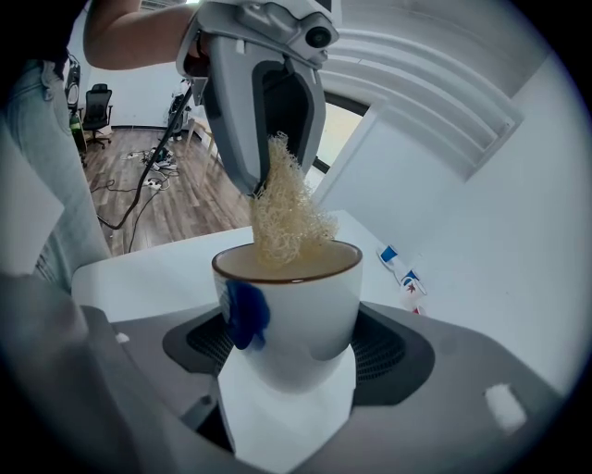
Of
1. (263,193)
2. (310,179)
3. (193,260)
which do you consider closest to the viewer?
(263,193)

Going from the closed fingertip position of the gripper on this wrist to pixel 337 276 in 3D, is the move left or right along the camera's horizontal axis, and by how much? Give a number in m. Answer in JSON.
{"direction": "right", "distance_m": 0.022}

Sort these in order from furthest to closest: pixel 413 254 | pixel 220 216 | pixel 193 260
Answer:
1. pixel 220 216
2. pixel 413 254
3. pixel 193 260

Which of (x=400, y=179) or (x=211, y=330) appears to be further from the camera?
(x=400, y=179)

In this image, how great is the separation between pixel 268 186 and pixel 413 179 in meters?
1.383

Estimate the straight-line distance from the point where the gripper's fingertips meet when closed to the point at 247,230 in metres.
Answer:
0.274

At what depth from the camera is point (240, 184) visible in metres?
0.077

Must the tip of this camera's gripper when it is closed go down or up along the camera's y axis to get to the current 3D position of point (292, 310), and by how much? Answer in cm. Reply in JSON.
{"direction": "up", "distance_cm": 2.4}

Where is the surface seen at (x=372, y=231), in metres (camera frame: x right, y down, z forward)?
(0.725, -0.004, 1.207)

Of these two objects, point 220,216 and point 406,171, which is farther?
point 220,216

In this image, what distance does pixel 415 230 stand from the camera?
973 millimetres

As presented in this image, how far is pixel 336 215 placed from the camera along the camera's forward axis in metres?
0.829

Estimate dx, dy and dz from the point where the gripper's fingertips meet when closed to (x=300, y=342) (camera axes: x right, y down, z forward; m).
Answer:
(0.009, -0.006, -0.056)

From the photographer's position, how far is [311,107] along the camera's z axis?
8.4 cm

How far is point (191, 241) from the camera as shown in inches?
9.29

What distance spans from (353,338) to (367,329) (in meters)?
0.019

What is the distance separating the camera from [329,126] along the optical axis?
1.491 meters

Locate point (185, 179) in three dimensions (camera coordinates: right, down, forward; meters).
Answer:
(-1.528, -0.741, 1.574)

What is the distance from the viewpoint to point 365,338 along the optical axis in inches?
2.31

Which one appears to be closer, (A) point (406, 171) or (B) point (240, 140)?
(B) point (240, 140)

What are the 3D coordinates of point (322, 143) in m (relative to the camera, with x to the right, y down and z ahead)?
(0.355, -1.147, 1.611)

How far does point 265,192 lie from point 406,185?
4.475 feet

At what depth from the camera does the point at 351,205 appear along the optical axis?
1285 millimetres

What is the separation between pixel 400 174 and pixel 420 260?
2.480ft

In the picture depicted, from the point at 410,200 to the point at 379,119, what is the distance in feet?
2.599

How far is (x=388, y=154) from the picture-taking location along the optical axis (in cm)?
99.5

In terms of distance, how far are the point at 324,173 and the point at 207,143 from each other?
2848 mm
